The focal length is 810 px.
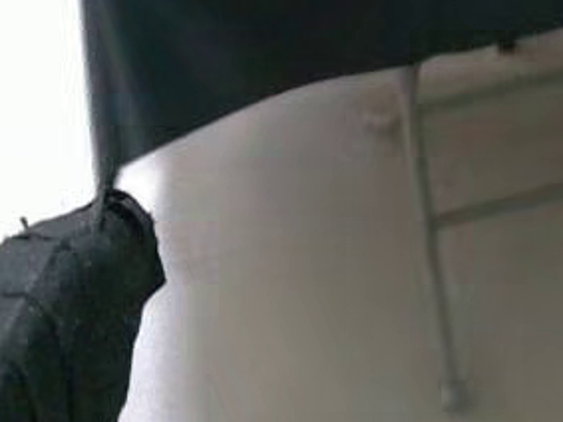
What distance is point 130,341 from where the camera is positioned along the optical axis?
0.10m

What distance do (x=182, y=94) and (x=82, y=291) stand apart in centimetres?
26.5

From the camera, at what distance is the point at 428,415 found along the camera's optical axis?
0.92 meters

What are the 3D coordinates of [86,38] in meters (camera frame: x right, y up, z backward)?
(-0.077, 0.069, -0.323)

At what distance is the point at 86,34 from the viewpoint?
1.060ft

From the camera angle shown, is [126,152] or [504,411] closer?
[126,152]

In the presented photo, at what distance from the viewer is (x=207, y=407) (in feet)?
3.22

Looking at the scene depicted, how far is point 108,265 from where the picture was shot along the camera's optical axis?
0.294ft

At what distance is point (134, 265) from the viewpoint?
98 millimetres

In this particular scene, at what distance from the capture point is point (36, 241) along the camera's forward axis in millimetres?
86

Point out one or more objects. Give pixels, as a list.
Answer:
- thin metal frame leg [428,245]

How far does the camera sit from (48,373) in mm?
76

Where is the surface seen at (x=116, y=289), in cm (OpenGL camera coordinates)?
(-1.8, -0.8, -9.2)

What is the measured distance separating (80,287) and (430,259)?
830 mm

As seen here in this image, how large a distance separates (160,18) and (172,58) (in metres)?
0.02

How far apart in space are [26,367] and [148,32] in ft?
0.90
